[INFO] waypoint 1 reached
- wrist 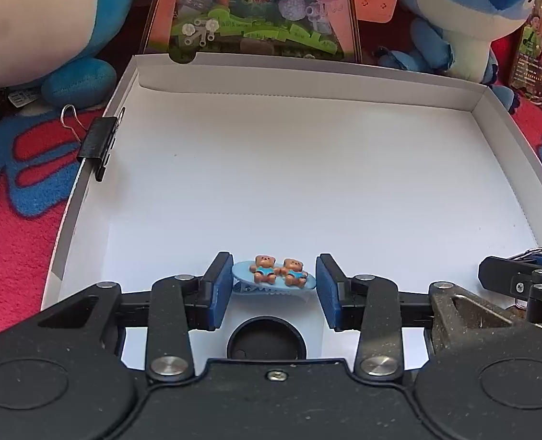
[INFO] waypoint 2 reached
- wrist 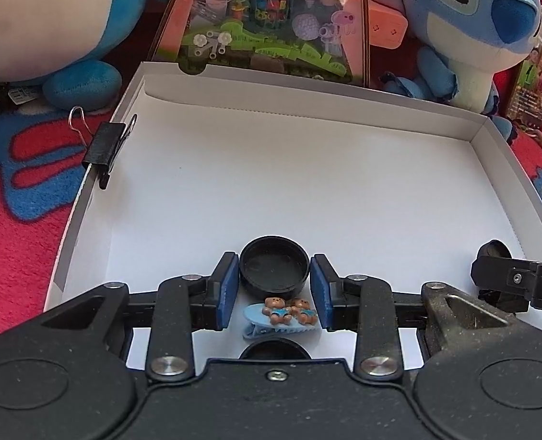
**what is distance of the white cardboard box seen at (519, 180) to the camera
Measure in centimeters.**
23.6 cm

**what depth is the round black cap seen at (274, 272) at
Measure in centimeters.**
17.2 cm

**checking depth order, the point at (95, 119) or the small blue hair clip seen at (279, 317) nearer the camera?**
the small blue hair clip seen at (279, 317)

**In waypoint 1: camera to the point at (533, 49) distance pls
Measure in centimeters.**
30.7 cm

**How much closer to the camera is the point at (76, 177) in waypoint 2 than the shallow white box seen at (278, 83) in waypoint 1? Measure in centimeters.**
5.9 cm

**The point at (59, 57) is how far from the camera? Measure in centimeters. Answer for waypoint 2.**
18.5 cm

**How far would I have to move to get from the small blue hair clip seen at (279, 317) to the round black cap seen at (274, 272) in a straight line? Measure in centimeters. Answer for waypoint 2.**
2.6 cm

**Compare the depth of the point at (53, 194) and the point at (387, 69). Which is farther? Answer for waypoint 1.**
the point at (387, 69)

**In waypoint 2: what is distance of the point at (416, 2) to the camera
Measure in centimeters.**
22.5 cm

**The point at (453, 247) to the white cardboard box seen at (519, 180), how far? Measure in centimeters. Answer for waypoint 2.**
9.3 cm

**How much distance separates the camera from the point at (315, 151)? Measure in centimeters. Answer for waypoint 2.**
24.3 cm

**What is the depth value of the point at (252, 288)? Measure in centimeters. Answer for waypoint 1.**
15.8 cm

